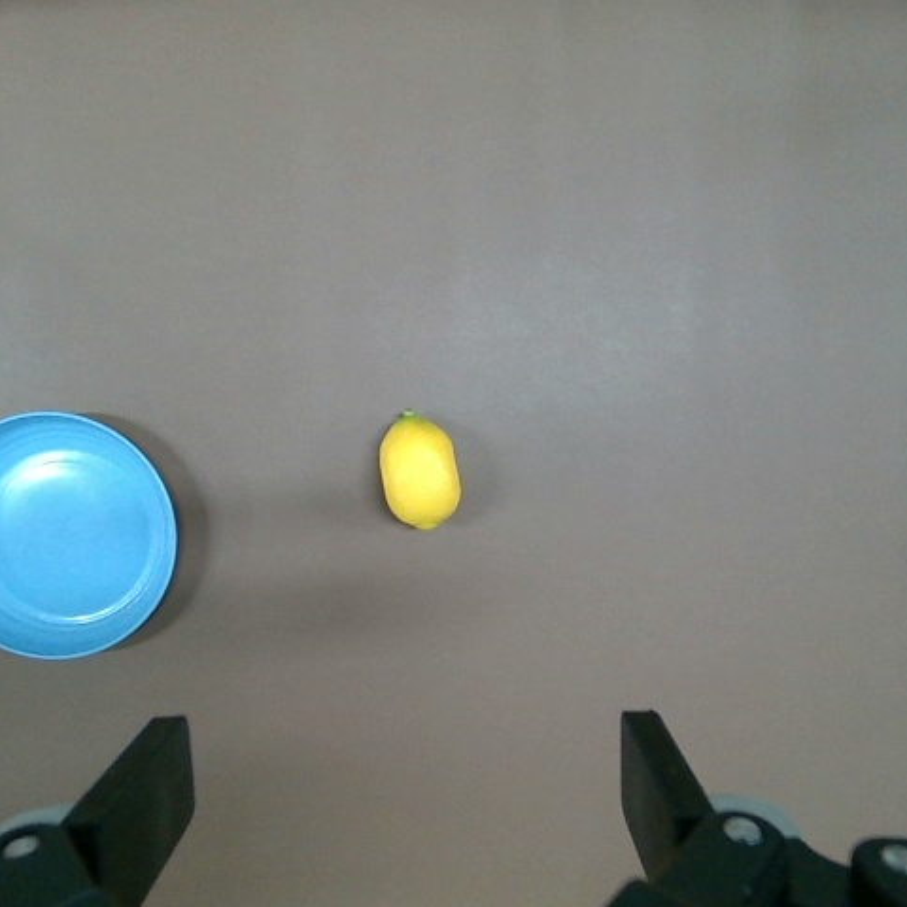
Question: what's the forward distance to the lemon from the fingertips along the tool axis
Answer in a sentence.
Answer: Along where the gripper points, the separation between its tips and the lemon is 38.3 cm.

